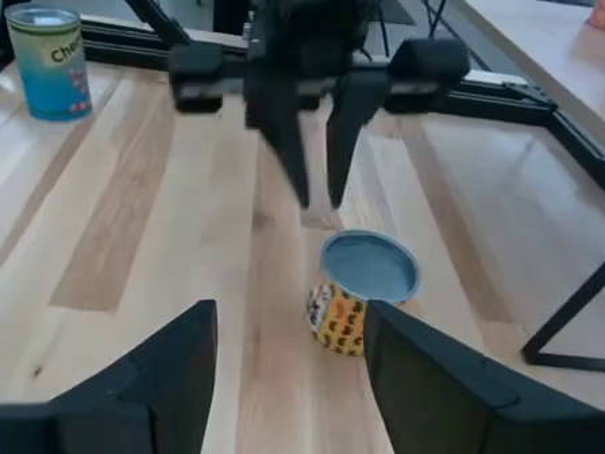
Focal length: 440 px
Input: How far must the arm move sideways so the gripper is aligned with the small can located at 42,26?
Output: 20.5 centimetres to the left
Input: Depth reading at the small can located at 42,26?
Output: 40.2 centimetres
